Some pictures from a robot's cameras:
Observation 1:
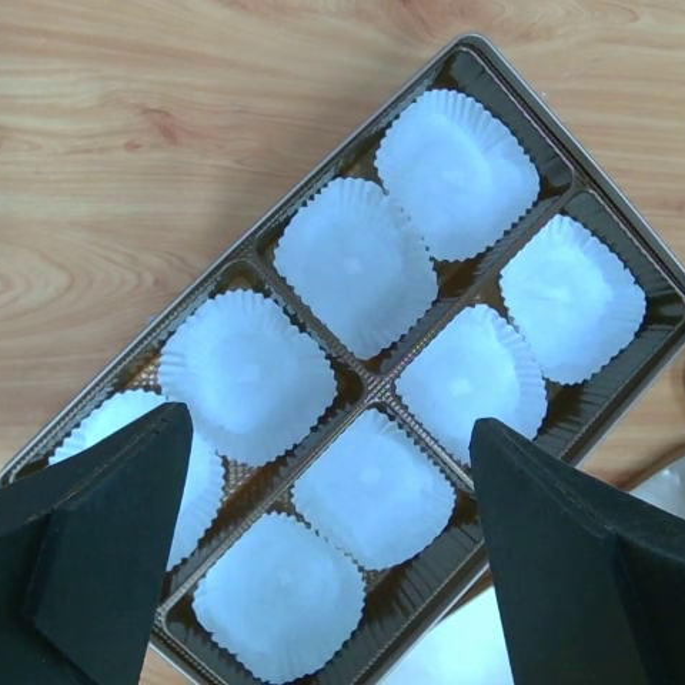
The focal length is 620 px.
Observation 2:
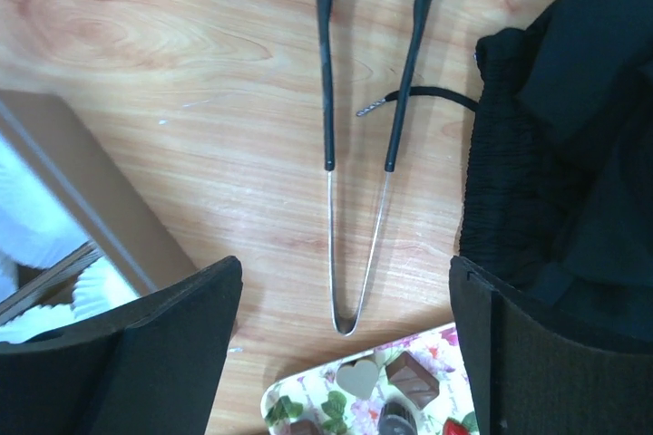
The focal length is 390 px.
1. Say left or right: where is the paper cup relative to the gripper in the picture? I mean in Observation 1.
right
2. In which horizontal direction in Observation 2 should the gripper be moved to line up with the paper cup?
left
